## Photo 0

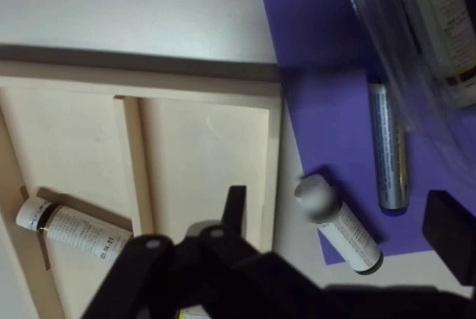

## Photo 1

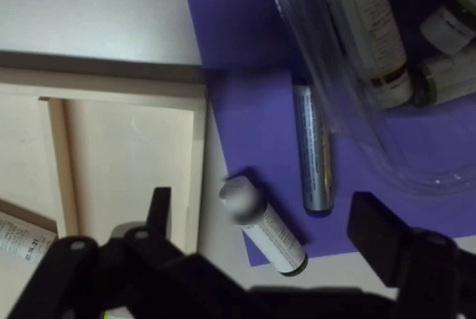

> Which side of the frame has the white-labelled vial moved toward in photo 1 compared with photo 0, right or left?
left
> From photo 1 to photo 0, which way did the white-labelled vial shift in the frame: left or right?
right
